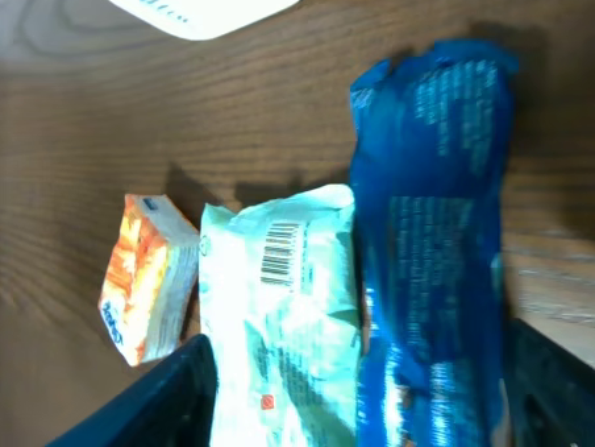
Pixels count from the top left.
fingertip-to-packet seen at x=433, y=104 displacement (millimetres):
right: 23; up: 49; forward: 40
